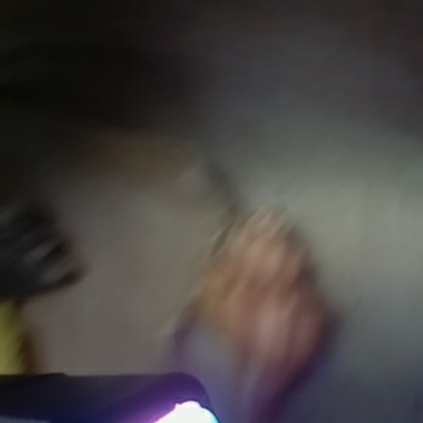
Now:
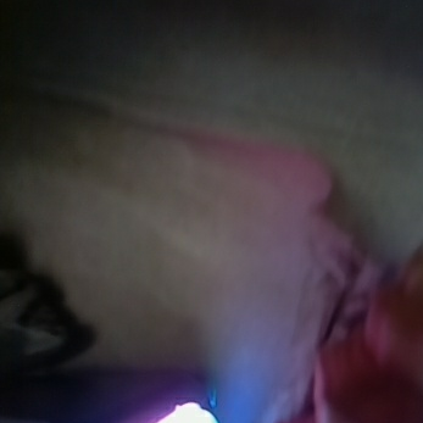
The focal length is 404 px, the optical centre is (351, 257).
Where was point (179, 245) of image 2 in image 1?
[134, 207]
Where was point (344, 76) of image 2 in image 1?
[228, 112]
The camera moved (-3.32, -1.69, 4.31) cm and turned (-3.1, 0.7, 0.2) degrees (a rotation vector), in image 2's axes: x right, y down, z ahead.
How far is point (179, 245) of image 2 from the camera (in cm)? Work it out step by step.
In image 1: (134, 207)
Lens distortion: too large to triangulate
Estimated depth ≈ 6.0 cm
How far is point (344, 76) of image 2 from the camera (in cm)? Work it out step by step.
In image 1: (228, 112)
Lens distortion: small
Corrected for the turn = (228, 112) rotated by (3.1, -0.7, -0.2) degrees = (219, 87)
Shift in x = 219 − 344 = -125 px
Pixels from centre = 219 − 351 = -132 px
Depth = (focal length × move right − pixels from centre × move ahead) / shift = (404 × (-3.32) − (-132) × 4.31) / (-125) = (-1341.28 − (-568.92)) / (-125) = -772.36 / (-125) = 6.2 cm
